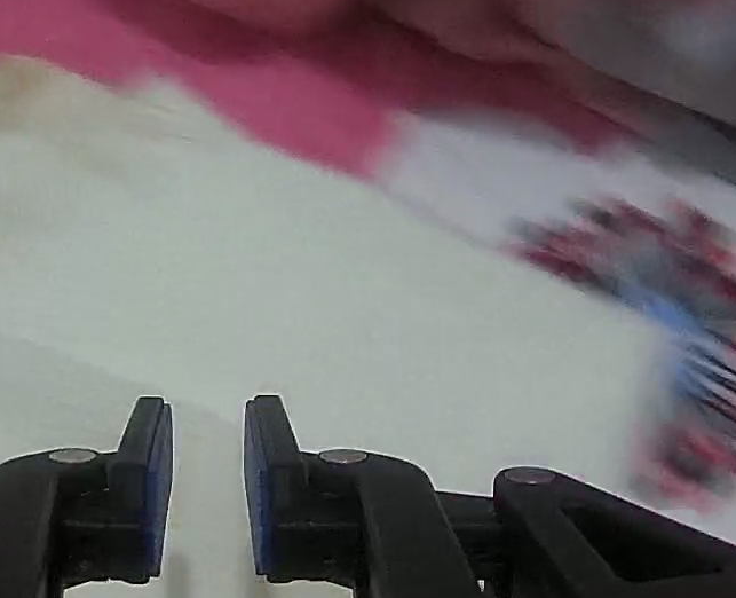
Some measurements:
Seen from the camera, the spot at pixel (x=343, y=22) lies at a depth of 38.8 centimeters.
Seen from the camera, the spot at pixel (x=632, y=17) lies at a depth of 32.4 centimeters.
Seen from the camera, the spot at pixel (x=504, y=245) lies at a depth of 31.8 centimeters.
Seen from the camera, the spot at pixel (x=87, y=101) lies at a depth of 33.4 centimeters.
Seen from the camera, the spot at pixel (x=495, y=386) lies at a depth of 27.4 centimeters.
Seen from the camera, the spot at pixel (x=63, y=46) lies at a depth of 39.6 centimeters.
